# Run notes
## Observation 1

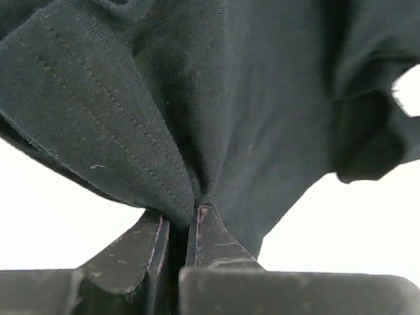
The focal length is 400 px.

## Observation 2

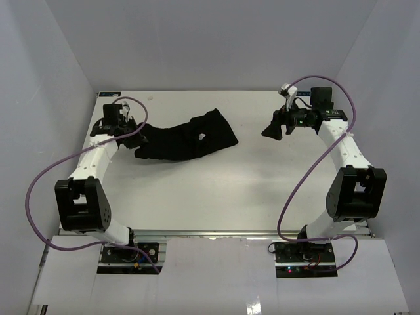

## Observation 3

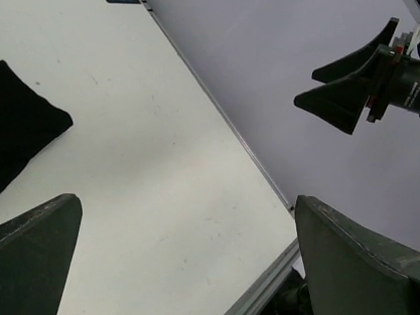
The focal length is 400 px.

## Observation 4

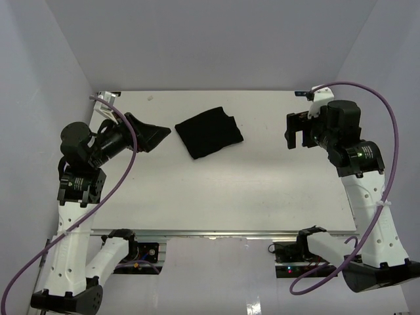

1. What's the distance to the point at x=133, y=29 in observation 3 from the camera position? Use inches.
34.8 inches
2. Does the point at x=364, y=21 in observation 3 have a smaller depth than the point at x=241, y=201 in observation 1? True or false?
False
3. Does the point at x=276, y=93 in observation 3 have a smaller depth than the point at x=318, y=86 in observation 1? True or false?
False
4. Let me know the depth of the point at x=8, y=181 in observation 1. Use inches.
9.3 inches
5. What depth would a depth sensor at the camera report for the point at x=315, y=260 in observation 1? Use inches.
14.9 inches
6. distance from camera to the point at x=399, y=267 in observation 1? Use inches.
17.4 inches
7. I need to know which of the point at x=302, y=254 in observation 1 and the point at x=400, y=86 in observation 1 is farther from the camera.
The point at x=302, y=254 in observation 1
